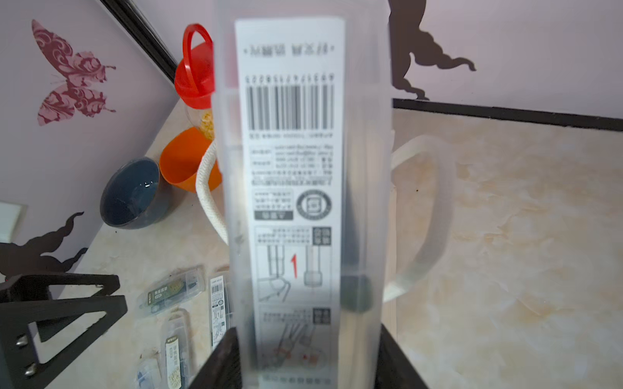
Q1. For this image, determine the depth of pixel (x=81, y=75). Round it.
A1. Close to 0.55 m.

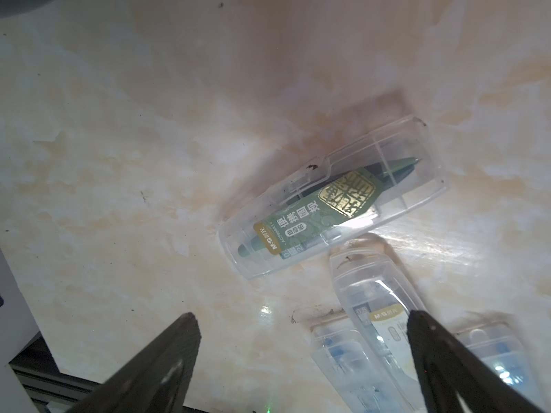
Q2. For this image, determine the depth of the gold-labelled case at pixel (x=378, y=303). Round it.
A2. Close to 0.16 m.

